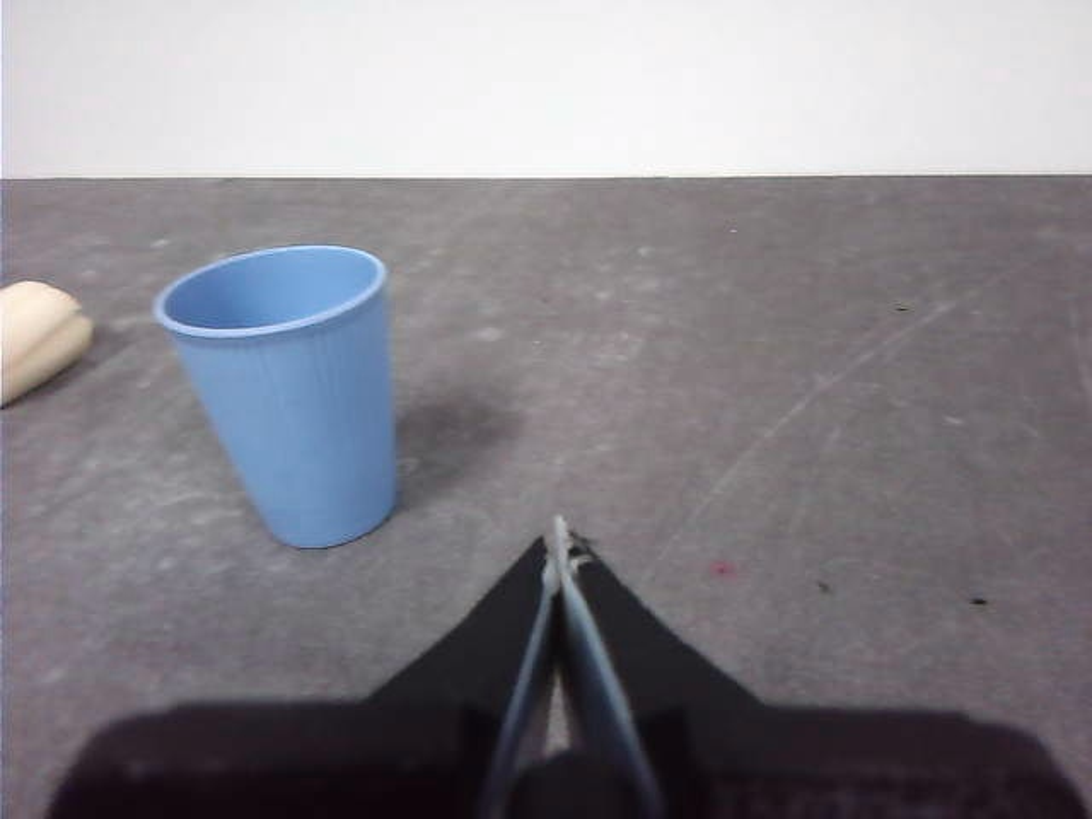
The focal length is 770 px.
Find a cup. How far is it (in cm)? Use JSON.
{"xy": [294, 389], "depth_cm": 26.0}
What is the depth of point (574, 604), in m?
0.104
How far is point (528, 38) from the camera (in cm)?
68.3
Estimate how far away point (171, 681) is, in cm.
27.1
